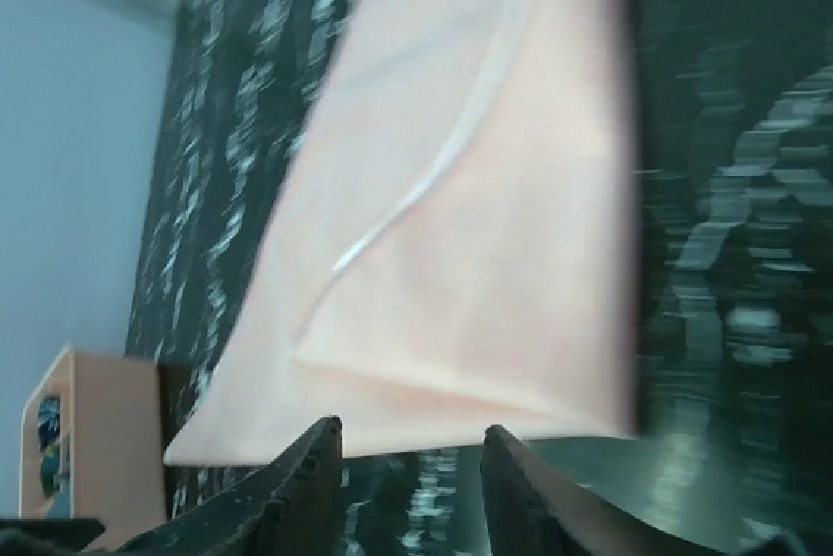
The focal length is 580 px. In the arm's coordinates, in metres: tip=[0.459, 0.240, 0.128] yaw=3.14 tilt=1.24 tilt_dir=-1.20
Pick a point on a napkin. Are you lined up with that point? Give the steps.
Napkin: at (452, 250)
Where the gripper would land, going straight down: (614, 447)
Error right in the picture: about -0.072 m
Error up in the picture: about 0.100 m
Picture right, in the arm's axes = (cos(yaw), sin(yaw)) = (cos(3.14), sin(3.14)) = (-1.000, 0.002)
Picture up, in the arm's axes = (-sin(yaw), cos(yaw)) = (-0.002, -1.000)
Move = error right * picture right + error up * picture up = -0.072 * (-1.000, 0.002) + 0.100 * (-0.002, -1.000) = (0.072, -0.100) m
New position = tip + move = (0.459, 0.240) + (0.072, -0.100) = (0.531, 0.140) m
Distance to move = sqrt(0.072^2 + (-0.100)^2) = 0.123 m
Lined up (within 0.02 m)? 0.123 >= 0.02, so no
